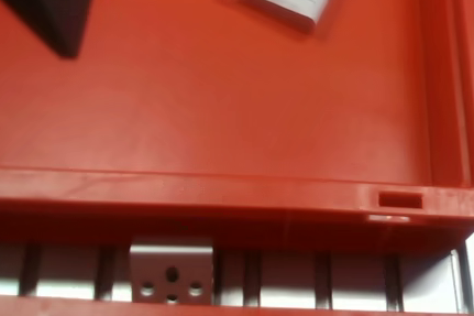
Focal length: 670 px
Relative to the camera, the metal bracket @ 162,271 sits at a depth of 33.9 cm.
